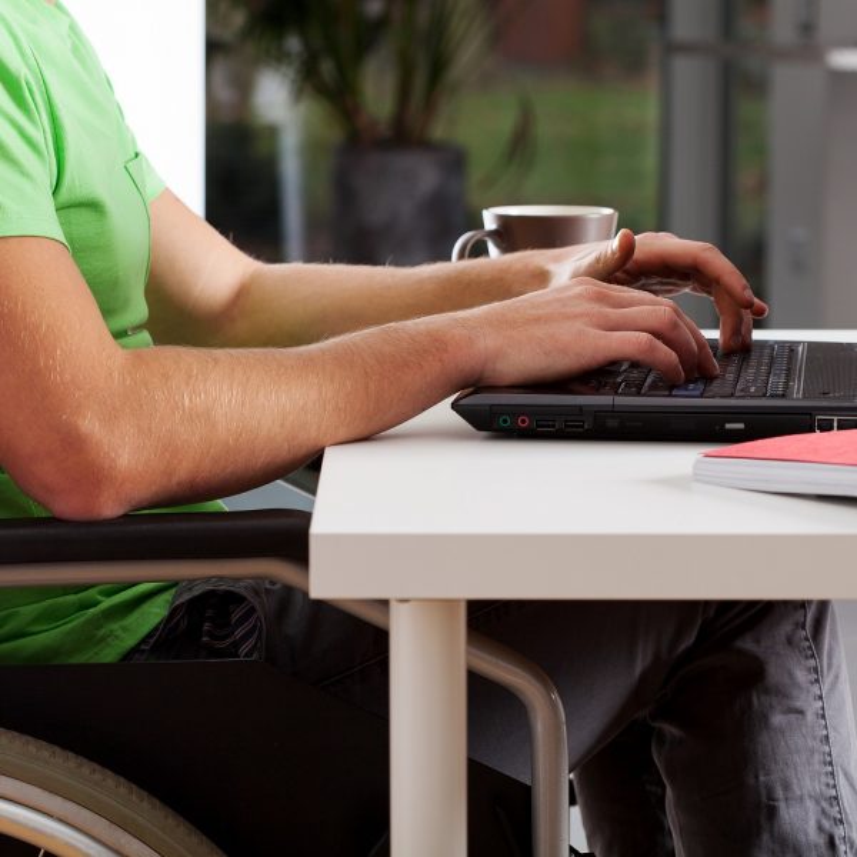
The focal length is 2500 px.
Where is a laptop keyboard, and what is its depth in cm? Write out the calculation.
Pixel: (726, 384)
Edge pixels: (592, 384), (793, 367)
Span in pixels = √((793 − 592)² + (384 − 367)²) = 202 px
Real span ≈ 13.8 cm
Depth = focal length × real span / span in pixels = 2500 × 13.8 / 202 = 170.8 cm
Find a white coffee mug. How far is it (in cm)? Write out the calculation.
Pixel: (537, 227)
Edge pixels: (456, 242), (617, 219)
Span in pixels = √((617 − 456)² + (242 − 219)²) = 163 px
Real span ≈ 13.4 cm
Depth = focal length × real span / span in pixels = 2500 × 13.4 / 163 = 205.5 cm
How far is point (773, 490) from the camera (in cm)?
146.6
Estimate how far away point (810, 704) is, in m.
1.744
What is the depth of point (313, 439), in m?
1.625
